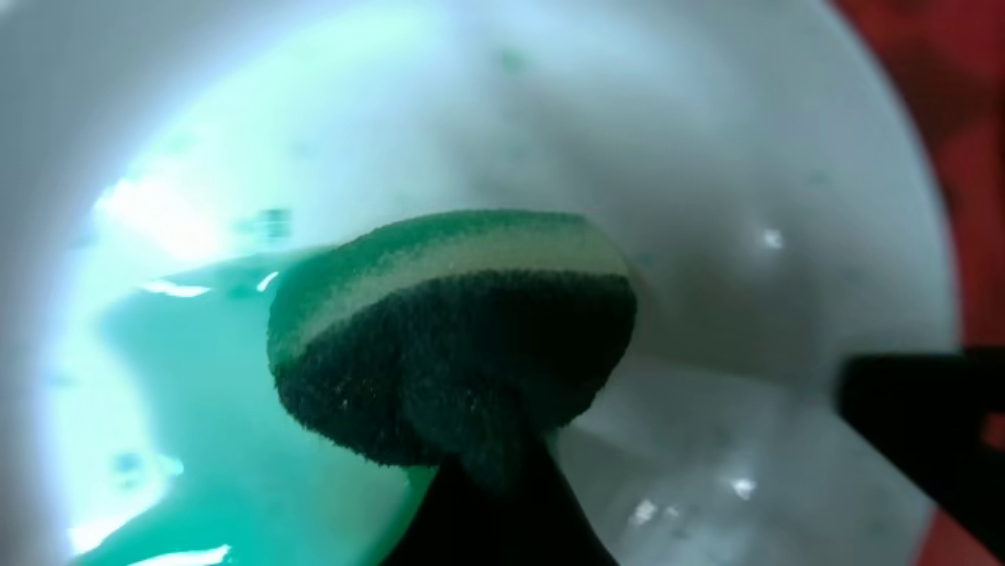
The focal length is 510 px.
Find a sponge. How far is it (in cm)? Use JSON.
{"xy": [451, 324], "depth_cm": 8.9}
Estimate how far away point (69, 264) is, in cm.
7.8
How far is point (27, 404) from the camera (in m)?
0.078
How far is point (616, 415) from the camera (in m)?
0.108
